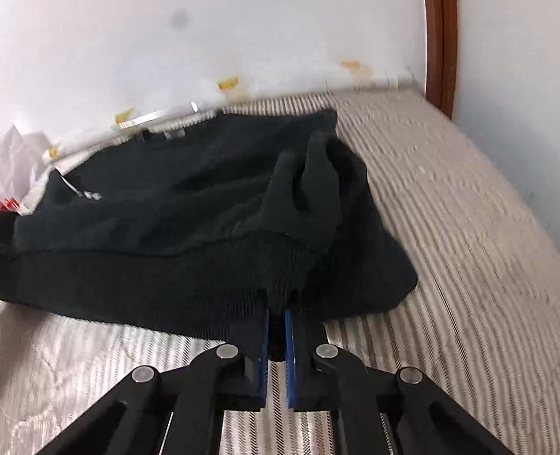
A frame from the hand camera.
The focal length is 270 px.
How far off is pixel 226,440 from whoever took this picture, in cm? 12.5
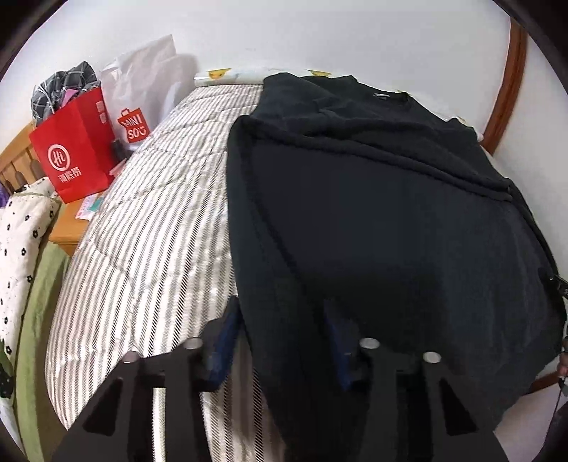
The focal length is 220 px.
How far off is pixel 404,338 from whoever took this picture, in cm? 10.6
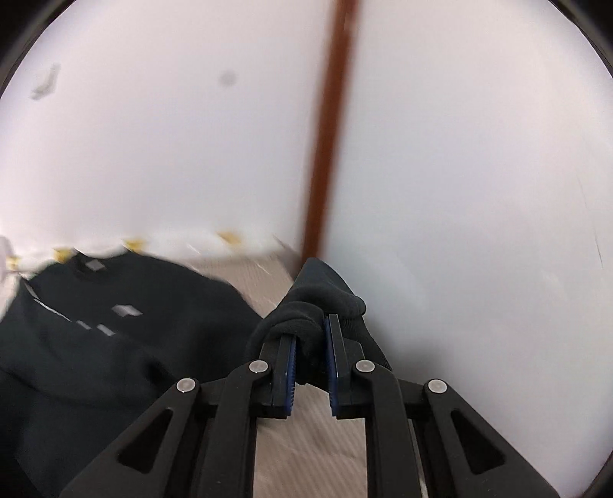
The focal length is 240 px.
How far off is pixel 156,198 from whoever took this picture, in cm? 41.3
